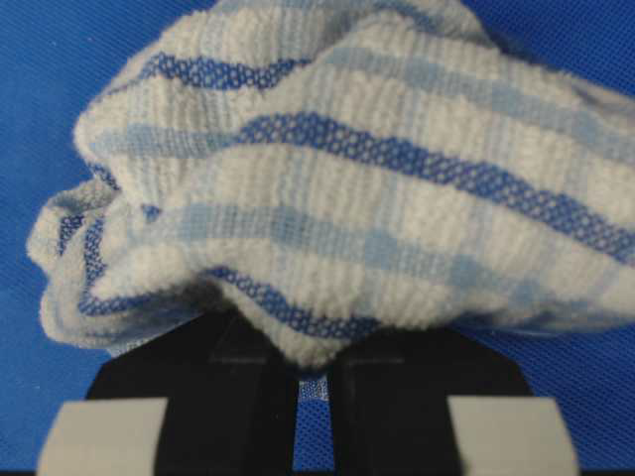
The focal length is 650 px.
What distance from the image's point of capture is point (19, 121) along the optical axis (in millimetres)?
181

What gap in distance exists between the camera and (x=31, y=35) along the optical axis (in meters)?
0.181

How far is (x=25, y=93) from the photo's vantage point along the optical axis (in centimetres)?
18.1

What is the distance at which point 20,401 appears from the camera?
0.597 ft

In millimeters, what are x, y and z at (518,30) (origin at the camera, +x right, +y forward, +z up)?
(47, 149, 51)

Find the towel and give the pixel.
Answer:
(337, 188)

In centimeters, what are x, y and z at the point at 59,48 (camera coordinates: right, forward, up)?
(-7.1, 18.0, 5.6)

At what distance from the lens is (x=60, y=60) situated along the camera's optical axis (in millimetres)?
180

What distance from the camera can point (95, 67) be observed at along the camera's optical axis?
0.584 feet

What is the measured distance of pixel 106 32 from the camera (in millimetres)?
178

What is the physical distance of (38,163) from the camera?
0.591 ft
